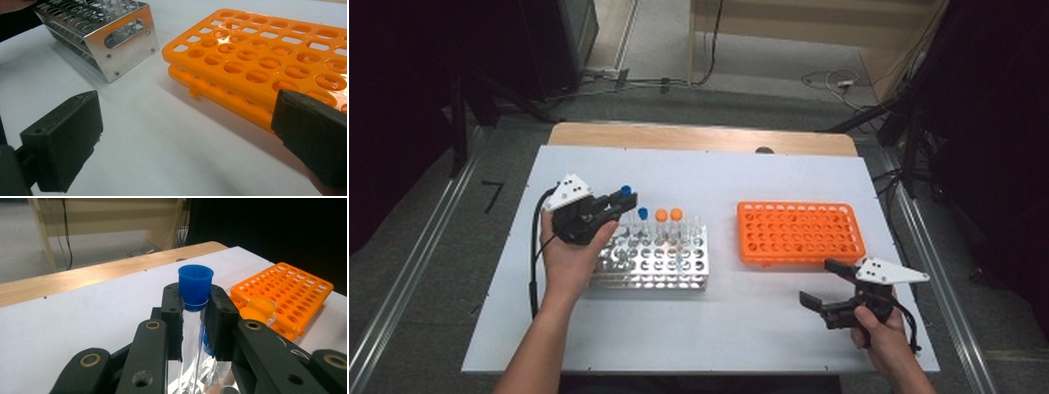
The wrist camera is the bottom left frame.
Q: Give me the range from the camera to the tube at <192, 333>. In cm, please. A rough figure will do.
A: Approx. 10 cm.
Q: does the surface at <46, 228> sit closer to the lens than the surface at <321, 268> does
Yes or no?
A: No.
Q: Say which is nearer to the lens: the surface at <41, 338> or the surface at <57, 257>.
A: The surface at <41, 338>.
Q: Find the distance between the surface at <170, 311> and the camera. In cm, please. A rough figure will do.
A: Approx. 8 cm.
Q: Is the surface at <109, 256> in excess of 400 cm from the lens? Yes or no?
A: No.
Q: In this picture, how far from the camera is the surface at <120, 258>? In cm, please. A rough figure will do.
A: Approx. 179 cm.
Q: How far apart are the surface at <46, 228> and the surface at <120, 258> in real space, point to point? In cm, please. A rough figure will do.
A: Approx. 67 cm.
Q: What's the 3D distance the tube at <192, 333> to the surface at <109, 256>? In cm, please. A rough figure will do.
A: Approx. 188 cm.
